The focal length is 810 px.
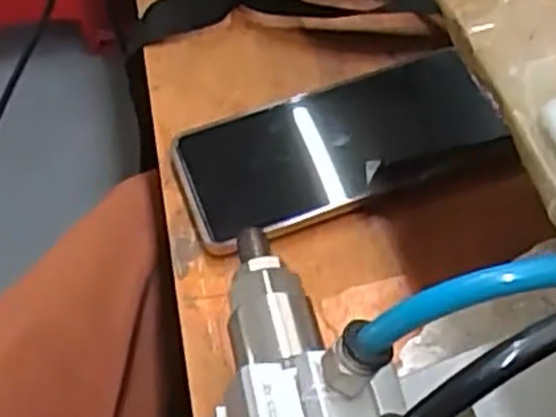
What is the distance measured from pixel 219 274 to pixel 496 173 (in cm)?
14.0

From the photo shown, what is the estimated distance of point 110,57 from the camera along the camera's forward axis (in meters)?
1.616

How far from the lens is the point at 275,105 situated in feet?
1.366

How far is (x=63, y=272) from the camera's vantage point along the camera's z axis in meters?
0.476

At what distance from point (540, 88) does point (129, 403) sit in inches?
12.38

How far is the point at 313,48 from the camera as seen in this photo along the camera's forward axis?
0.464m

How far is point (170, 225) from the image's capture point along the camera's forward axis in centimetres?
39.4

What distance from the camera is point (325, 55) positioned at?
45.8 centimetres

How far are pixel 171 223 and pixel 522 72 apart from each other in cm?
20.8

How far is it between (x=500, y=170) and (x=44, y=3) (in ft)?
4.520

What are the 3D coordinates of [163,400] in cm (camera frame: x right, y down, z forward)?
(-6.4, 10.8, 47.7)

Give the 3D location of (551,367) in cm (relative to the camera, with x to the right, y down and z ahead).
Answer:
(8.7, 5.0, 25.9)

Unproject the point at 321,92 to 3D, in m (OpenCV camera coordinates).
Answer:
(0.023, -0.061, 0.421)

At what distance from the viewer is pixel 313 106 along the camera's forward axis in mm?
416

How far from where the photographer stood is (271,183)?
16.19 inches

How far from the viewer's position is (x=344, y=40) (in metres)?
0.466
